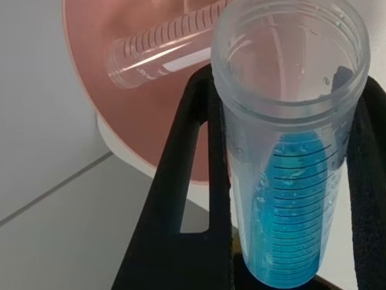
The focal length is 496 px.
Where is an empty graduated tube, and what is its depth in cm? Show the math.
Location: (166, 48)
Edges: (165, 22), (182, 69)
Size in the image = sqrt((182 - 165)^2 + (69 - 22)^2) = 50 px
Real size ≈ 2.9 cm
Depth = focal length * real size / size in the image = 496 * 2.9 / 50 = 28.8 cm
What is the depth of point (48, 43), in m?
0.369
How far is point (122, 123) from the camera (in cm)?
31.0
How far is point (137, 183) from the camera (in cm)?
55.6
